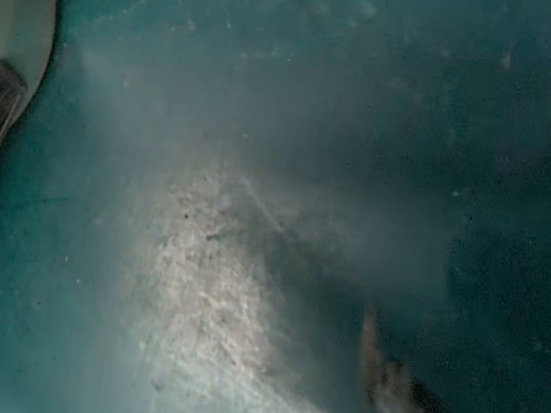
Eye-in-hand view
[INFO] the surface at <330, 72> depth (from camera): 0.138 meters
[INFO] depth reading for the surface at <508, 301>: 0.135 meters
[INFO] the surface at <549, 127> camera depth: 0.128 meters
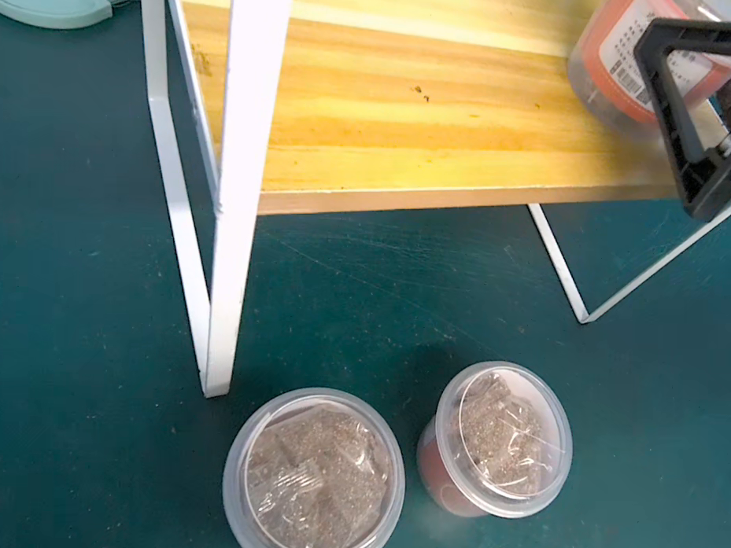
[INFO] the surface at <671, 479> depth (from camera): 0.346 meters
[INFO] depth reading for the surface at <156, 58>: 0.343 meters
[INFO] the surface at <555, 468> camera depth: 0.261 meters
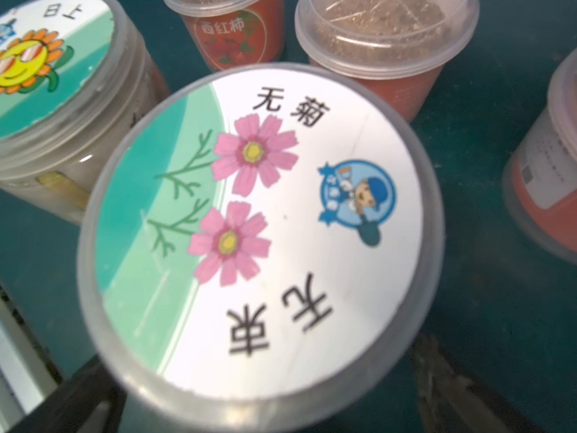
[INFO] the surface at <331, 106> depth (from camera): 0.082 meters
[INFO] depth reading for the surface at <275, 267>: 0.064 meters
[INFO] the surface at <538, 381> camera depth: 0.127 meters
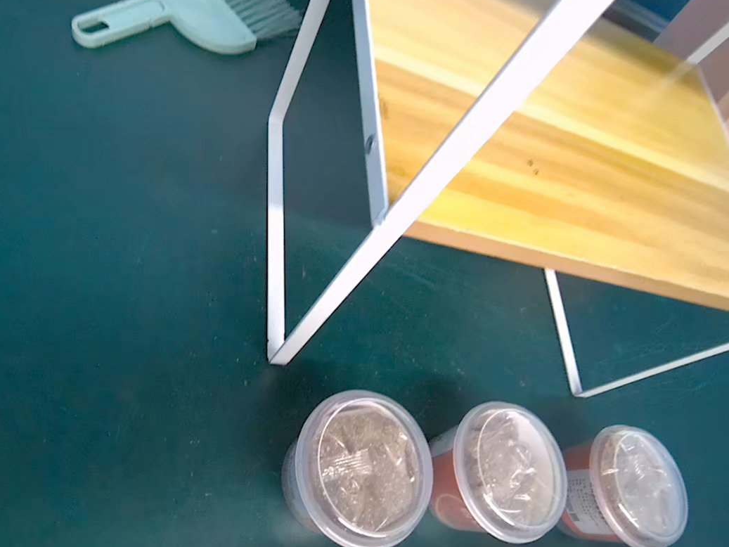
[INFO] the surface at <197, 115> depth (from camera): 0.356 meters
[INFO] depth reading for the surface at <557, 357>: 0.429 meters
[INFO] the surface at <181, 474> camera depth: 0.248 meters
